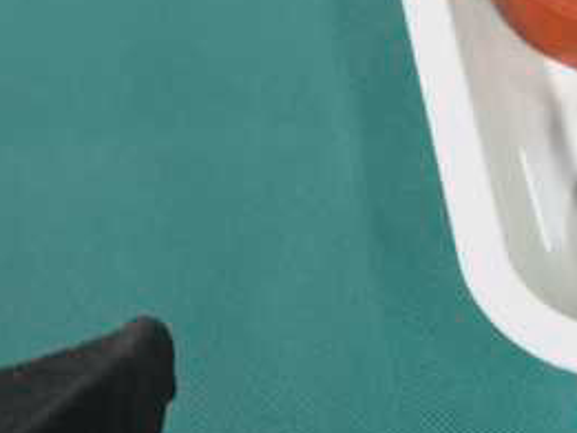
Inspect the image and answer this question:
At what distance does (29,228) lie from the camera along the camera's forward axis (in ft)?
1.132

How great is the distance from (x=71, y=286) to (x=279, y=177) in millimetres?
56

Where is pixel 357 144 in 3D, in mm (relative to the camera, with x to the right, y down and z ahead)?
(17, -18, 356)

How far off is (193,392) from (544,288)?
82 millimetres

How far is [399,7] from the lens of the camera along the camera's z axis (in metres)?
0.381

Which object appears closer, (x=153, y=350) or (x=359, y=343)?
(x=153, y=350)

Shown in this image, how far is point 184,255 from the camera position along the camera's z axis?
340mm

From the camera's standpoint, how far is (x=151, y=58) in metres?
0.374

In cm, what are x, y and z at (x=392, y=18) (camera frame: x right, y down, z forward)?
(2.7, -5.2, 37.9)

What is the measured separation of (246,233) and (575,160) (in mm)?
83

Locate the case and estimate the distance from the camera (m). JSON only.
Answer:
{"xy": [465, 202], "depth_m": 0.297}

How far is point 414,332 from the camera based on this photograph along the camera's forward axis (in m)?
0.325

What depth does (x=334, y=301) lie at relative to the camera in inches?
13.03

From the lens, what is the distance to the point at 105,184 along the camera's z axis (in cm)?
35.2

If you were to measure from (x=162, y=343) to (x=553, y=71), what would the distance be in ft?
0.781

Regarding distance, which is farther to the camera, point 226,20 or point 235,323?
point 226,20

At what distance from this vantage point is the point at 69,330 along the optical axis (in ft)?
1.079

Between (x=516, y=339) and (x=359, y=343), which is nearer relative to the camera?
(x=516, y=339)
